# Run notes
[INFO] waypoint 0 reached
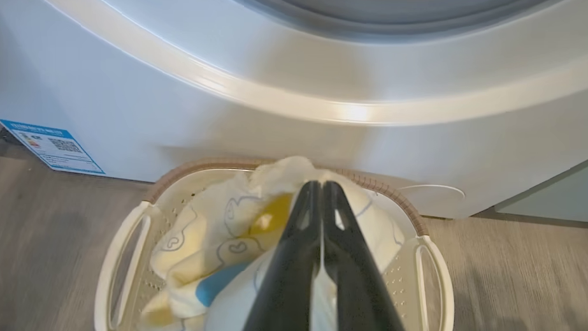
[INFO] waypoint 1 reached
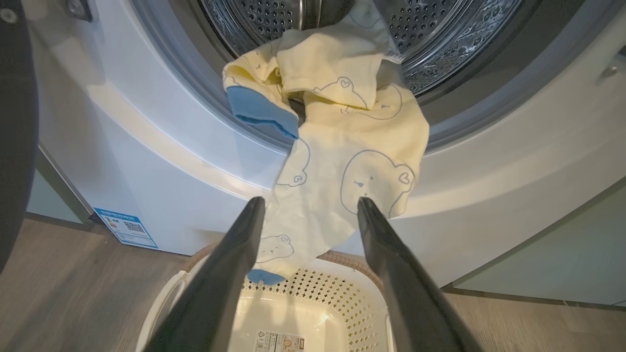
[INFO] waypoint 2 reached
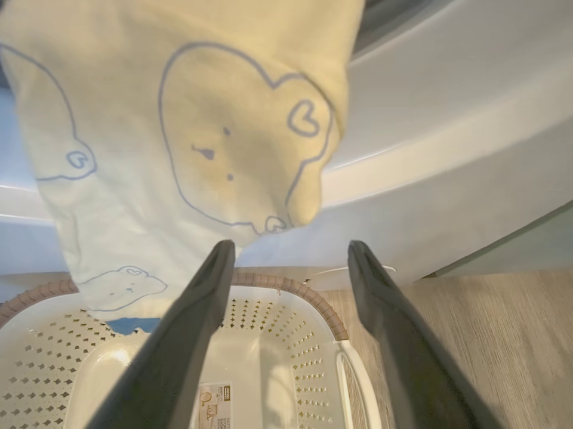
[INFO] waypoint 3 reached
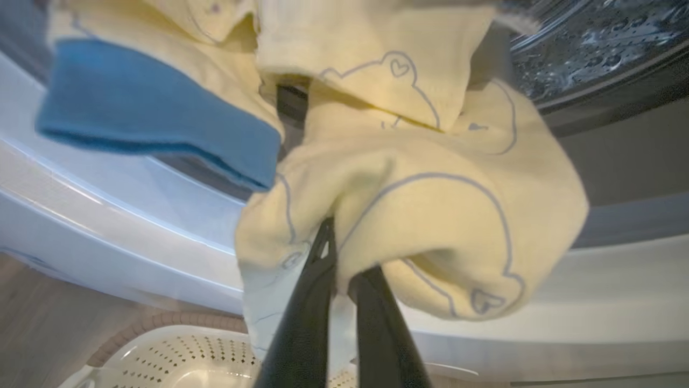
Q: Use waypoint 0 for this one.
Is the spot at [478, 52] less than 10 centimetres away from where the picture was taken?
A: no
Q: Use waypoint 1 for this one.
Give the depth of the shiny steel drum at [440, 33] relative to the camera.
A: The camera is 44.6 centimetres from the shiny steel drum at [440, 33].
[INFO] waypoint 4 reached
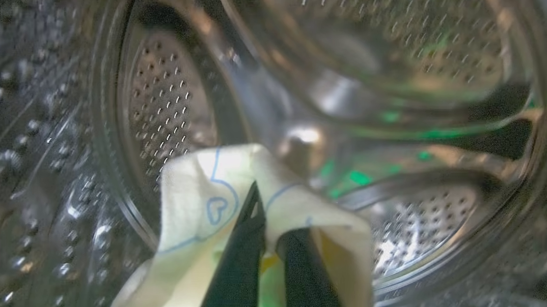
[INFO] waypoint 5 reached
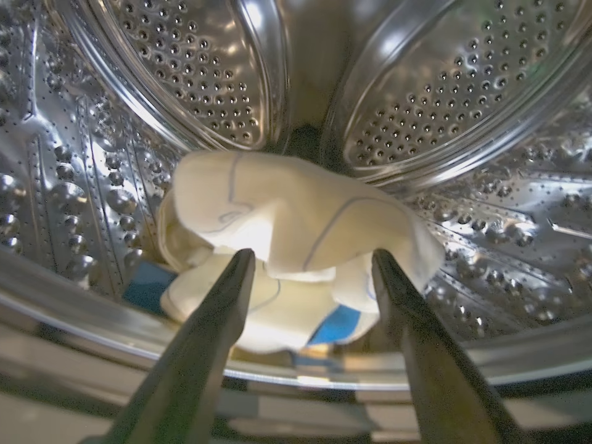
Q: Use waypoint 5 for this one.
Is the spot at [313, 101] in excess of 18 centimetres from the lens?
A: yes
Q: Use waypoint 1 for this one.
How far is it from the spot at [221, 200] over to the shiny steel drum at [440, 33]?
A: I'd say 48.7 centimetres.
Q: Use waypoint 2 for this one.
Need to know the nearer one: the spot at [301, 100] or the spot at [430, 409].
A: The spot at [430, 409], it seems.
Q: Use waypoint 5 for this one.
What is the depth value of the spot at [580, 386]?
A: I'd estimate 9.8 centimetres.
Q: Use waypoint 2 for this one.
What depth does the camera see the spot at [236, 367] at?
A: Depth: 35.2 centimetres.
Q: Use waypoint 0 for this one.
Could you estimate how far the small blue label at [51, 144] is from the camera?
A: That's 35.1 centimetres.
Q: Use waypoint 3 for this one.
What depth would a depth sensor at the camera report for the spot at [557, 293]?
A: Approximately 14.2 centimetres.
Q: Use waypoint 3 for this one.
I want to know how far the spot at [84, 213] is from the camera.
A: 14.2 centimetres or so.
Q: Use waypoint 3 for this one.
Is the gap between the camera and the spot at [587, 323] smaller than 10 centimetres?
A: no
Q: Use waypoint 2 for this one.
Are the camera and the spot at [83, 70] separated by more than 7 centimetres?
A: yes
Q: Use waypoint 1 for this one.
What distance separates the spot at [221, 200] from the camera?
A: Depth: 28.7 centimetres.
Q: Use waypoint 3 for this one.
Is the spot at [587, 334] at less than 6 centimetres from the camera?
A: no
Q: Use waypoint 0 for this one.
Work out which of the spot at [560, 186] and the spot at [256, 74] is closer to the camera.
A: The spot at [256, 74].
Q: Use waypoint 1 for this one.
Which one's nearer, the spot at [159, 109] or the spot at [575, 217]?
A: The spot at [159, 109], by the look of it.
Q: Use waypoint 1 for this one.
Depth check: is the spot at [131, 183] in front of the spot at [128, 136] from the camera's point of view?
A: no
